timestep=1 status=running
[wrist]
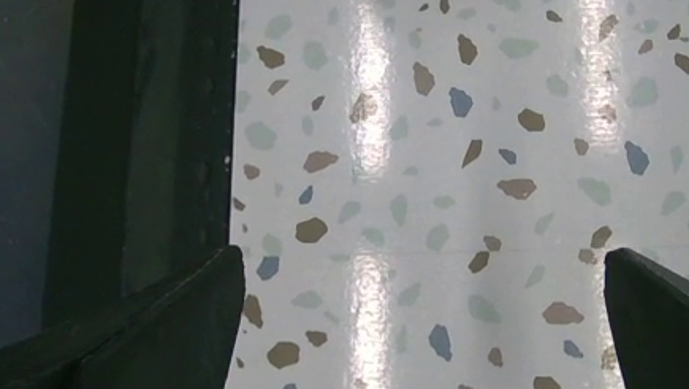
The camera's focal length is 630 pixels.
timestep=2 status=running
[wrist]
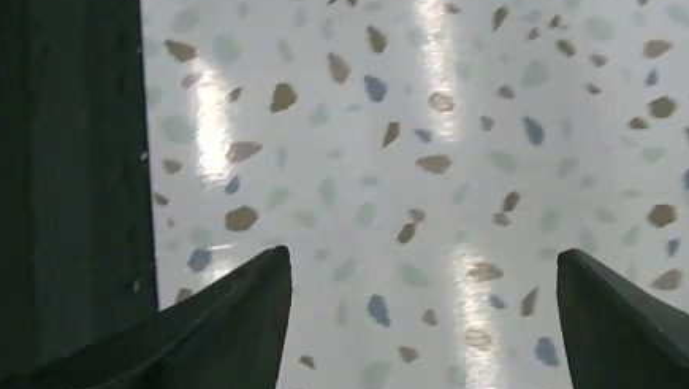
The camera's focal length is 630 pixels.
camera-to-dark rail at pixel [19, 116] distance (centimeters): 35.6
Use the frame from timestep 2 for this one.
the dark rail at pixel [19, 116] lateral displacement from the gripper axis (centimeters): left 23.5
